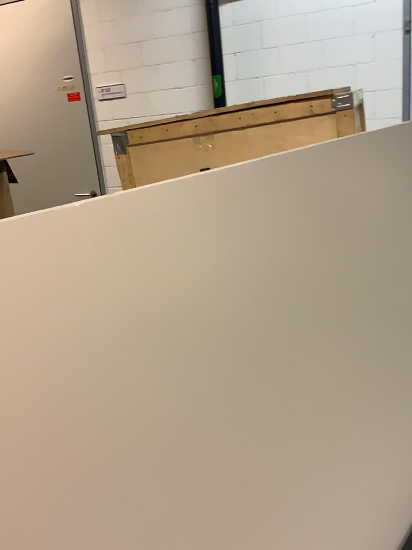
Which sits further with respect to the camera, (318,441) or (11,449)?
(318,441)

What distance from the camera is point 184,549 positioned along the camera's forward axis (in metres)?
1.21

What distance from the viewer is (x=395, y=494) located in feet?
6.32

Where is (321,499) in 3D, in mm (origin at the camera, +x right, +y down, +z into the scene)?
(334, 650, 1603)

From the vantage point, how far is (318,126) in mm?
1746

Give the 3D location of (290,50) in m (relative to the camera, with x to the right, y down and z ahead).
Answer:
(0.48, -1.28, 3.19)

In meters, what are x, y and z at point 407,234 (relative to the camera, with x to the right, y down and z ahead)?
(0.74, -0.15, 2.04)

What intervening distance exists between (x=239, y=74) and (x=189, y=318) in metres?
2.47

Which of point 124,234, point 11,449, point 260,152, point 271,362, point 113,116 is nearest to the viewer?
point 11,449

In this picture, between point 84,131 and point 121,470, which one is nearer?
point 121,470

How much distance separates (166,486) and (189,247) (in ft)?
1.69

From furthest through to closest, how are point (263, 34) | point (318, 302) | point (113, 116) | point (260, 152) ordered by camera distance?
point (113, 116) > point (263, 34) > point (260, 152) > point (318, 302)

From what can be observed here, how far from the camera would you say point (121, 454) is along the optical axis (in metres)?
1.09

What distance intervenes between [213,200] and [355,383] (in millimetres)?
867

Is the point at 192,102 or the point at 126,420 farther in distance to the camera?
the point at 192,102

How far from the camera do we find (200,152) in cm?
189

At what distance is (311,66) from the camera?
10.4ft

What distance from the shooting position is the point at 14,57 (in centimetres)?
390

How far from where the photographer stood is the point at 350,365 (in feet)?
5.76

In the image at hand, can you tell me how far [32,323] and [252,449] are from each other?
27.7 inches

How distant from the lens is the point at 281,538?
57.1 inches

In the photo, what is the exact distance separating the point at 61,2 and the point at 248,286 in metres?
3.08

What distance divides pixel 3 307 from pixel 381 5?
9.23 feet
